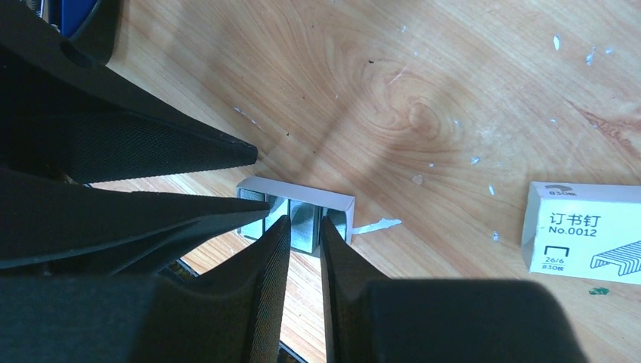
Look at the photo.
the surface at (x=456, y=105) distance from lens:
5 inches
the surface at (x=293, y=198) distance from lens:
6 inches
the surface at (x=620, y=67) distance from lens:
4 inches
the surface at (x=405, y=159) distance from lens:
5 inches
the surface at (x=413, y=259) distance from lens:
6 inches
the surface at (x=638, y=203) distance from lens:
4 inches
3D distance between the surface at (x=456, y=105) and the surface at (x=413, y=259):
3 inches
